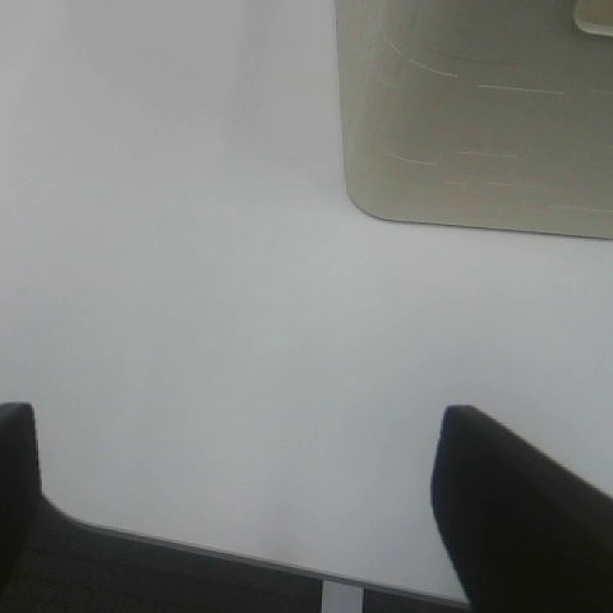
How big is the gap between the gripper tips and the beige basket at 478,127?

From the fingertips, the distance to the beige basket at 478,127 comes to 322 mm.

